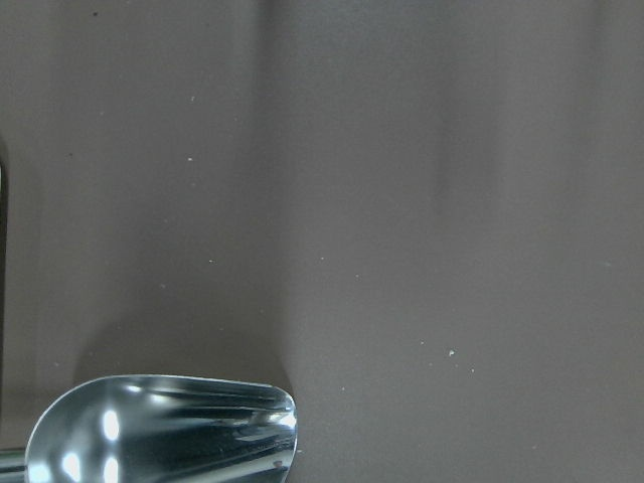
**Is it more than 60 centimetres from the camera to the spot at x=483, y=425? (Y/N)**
N

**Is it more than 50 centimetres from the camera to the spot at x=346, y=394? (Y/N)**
N

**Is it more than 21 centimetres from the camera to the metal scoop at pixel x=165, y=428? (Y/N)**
Y

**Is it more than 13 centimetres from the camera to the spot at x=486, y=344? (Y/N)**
Y

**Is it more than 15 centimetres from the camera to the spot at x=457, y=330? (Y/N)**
Y

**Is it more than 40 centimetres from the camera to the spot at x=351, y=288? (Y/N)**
N

